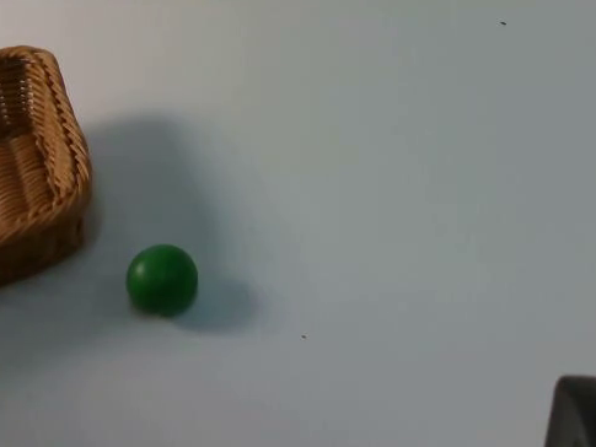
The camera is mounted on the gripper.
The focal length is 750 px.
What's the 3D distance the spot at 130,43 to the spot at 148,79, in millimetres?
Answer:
61 mm
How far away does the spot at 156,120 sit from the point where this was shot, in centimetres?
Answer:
62.1 cm
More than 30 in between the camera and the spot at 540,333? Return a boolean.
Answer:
false
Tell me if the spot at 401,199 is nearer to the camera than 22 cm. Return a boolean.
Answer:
false
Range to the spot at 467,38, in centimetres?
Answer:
65.6 cm
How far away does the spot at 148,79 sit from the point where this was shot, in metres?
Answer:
0.661 m
